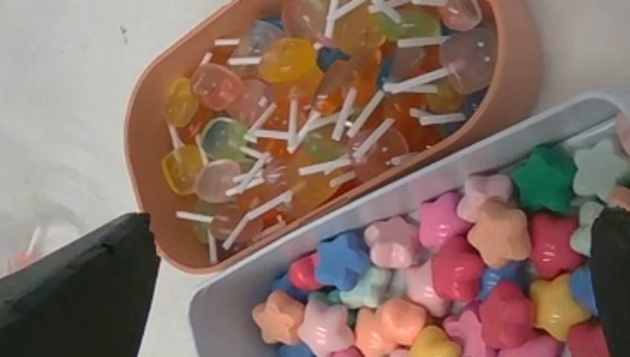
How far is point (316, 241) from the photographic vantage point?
299mm

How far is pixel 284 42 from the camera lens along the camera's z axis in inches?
11.94

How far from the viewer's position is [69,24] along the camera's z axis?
45.6 centimetres

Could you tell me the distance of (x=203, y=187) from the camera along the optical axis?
0.344 metres

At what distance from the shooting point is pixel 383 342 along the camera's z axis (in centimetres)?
30.0

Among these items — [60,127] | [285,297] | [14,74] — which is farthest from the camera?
[14,74]

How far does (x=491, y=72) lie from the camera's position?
0.801 feet

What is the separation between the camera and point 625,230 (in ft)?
0.414

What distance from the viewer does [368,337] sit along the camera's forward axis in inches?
11.93

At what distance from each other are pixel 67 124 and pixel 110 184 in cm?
5.5

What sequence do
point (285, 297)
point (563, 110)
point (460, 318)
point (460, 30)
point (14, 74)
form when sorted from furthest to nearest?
point (14, 74), point (285, 297), point (460, 318), point (460, 30), point (563, 110)

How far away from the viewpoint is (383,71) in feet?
0.868

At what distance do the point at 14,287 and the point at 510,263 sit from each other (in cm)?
19.2

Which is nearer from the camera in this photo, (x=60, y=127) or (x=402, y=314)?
(x=402, y=314)

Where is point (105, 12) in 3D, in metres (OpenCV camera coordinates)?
(-0.120, -0.096, 0.435)

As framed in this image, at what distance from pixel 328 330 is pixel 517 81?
0.413ft

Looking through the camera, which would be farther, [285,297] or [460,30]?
[285,297]

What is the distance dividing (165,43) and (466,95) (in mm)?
208

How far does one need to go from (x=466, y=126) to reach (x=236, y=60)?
0.123 metres

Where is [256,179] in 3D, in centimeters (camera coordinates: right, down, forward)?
(-2.4, 0.0, 32.2)

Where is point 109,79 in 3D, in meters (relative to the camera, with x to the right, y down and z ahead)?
(-0.117, -0.057, 0.432)

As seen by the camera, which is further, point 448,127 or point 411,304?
point 411,304

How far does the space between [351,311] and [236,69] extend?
0.118 meters
